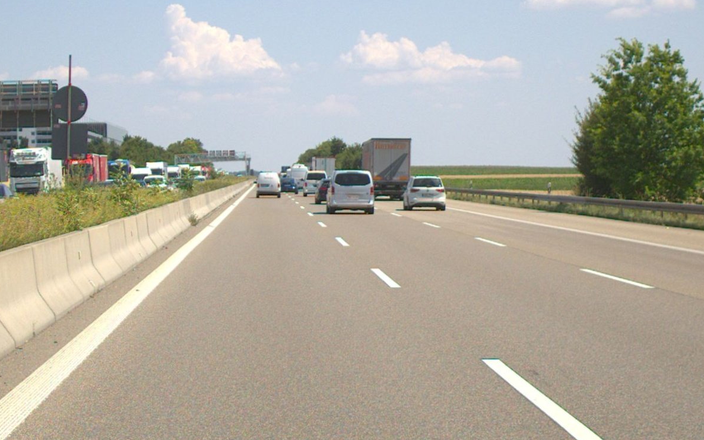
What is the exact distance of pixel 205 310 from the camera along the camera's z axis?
2373 cm

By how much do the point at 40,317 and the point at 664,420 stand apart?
7.87 meters

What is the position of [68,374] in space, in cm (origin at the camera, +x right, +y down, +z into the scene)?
(-222, 120, 1588)

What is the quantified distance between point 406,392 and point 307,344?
4.26 metres

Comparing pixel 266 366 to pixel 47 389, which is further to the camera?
pixel 266 366

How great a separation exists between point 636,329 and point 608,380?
520 centimetres

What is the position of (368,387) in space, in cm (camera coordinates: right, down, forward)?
(13, 124, 1521)

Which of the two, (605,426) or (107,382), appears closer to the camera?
(605,426)

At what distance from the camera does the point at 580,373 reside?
16.4m

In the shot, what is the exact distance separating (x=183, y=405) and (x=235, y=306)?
10783 mm

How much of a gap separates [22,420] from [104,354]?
16.2 ft

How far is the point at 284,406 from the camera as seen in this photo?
13.9 metres

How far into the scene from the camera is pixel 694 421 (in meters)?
13.2

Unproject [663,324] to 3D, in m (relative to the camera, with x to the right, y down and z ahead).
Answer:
(3.32, 1.11, 21.81)

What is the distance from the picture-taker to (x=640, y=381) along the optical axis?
15720mm

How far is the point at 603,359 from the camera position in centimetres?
1768

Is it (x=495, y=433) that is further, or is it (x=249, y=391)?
(x=249, y=391)

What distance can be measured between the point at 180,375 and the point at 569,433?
14.2 feet

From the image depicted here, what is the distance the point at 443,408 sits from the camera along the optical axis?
13.9 metres

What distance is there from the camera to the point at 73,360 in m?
17.1

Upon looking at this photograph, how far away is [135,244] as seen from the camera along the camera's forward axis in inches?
1316

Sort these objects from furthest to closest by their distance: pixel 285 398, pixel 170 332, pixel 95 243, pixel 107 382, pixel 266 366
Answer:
pixel 95 243 → pixel 170 332 → pixel 266 366 → pixel 107 382 → pixel 285 398

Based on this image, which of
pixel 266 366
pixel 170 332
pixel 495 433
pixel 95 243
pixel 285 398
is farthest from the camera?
pixel 95 243
